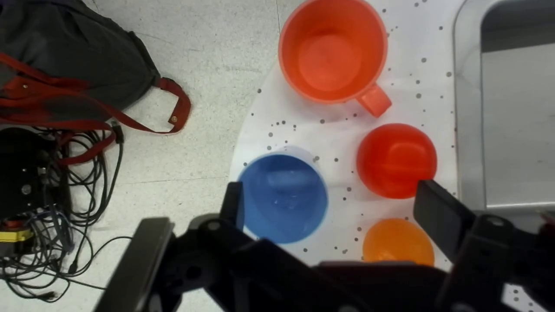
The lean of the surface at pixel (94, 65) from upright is 5 deg.
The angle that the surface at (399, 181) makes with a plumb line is 84 deg.
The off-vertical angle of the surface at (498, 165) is 85 deg.
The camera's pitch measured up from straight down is 12 deg.
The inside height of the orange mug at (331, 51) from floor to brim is 3.8 cm.
